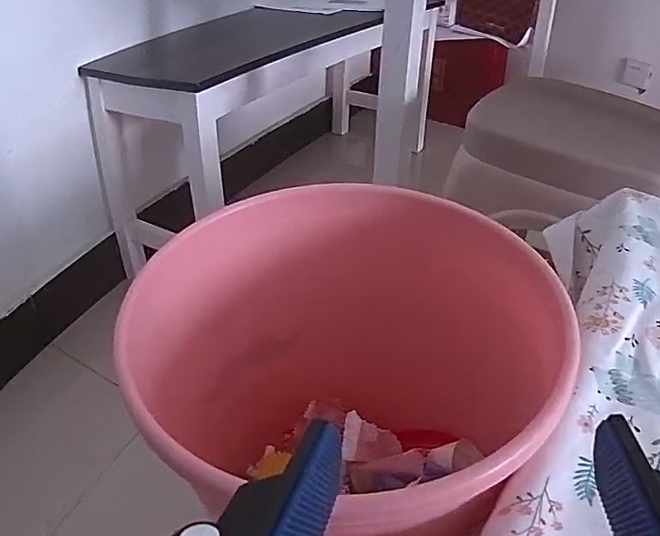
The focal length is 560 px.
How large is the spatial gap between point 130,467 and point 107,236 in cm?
48.4

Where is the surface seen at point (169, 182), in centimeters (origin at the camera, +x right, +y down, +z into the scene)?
(-36.7, -18.9, 122.4)

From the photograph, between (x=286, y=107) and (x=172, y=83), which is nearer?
(x=172, y=83)

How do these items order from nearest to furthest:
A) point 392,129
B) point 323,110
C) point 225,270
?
point 225,270
point 392,129
point 323,110

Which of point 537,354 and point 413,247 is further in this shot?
point 413,247

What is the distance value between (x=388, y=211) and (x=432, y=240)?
3.3 cm

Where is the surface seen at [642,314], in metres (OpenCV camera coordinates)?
(0.187, 0.028, 0.302)

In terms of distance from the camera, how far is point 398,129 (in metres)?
0.722

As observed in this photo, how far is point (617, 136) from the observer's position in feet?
1.882

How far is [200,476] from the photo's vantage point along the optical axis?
19.3cm

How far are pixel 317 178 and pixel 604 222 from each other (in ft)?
3.864

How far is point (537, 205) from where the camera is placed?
0.569 meters

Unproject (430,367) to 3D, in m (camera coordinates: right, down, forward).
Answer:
(0.065, 0.066, 0.362)

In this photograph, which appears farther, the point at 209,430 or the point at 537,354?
the point at 209,430

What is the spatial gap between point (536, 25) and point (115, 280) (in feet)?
4.324

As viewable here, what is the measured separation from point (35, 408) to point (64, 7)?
0.673 meters

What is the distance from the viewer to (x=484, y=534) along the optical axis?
19.8 cm

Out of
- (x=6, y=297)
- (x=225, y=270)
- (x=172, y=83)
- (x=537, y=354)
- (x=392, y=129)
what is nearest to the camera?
(x=537, y=354)

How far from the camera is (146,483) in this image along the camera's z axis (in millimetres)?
768

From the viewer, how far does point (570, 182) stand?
1.770ft

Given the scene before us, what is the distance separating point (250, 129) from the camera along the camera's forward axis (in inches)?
57.16

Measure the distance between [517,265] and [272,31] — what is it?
0.892 metres

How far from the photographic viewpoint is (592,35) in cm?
155.3
